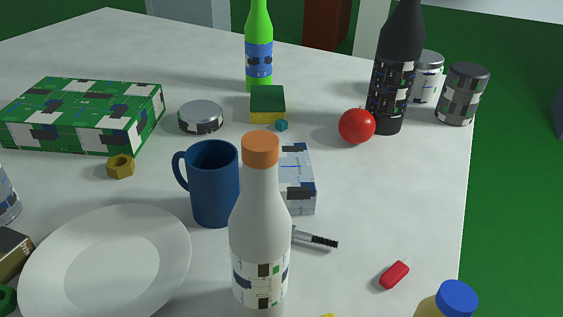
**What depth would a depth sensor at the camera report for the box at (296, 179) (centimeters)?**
53.7 centimetres.

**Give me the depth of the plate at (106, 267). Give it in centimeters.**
46.0 centimetres.

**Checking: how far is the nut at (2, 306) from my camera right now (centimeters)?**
40.2 centimetres.

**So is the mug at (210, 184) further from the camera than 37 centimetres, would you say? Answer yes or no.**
Yes.

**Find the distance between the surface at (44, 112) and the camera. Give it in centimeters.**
63.5 centimetres.

